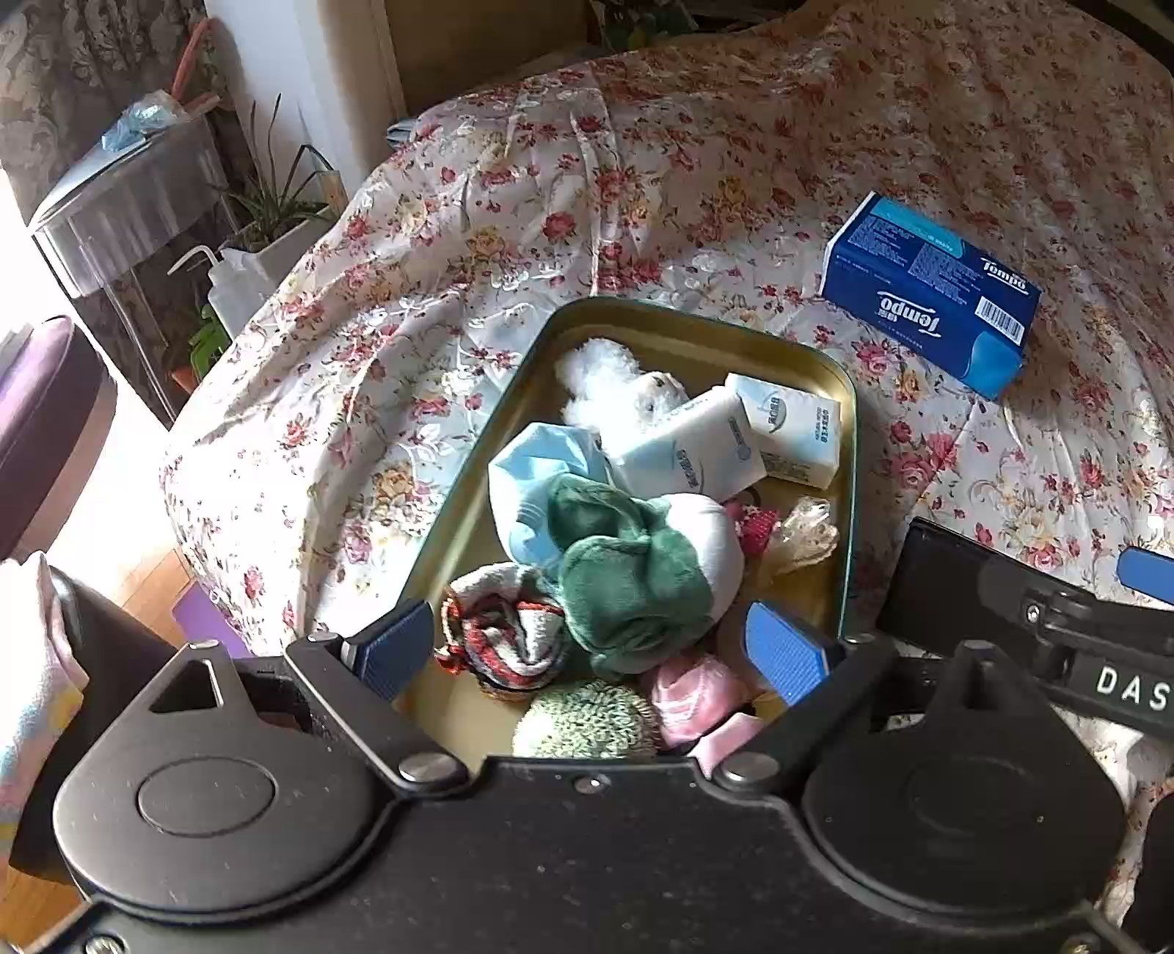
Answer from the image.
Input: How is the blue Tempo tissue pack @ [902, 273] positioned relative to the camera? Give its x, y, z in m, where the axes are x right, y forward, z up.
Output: (0.204, 0.301, 0.135)
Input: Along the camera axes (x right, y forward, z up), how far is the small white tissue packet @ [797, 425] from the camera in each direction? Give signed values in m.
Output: (0.114, 0.291, 0.029)
